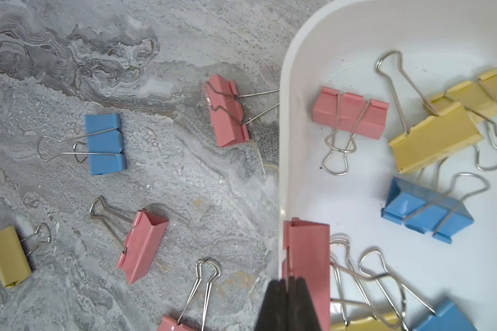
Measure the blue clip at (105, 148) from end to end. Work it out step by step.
Actual size ≈ 5.0 cm
Endpoints: (101, 114), (108, 173)
Apparent size = √((108 − 101)² + (173 − 114)²) = 59 px
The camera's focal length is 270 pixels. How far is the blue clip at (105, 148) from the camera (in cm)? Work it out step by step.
Distance from the camera = focal length × actual size / apparent size = 270 × 5.0 / 59 = 22.9 cm
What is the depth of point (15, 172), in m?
0.27
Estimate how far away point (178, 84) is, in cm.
23.9
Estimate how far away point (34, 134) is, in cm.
26.9
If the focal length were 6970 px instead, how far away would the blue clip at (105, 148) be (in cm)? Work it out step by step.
Distance from the camera = focal length × actual size / apparent size = 6970 × 5.0 / 59 = 590.7 cm
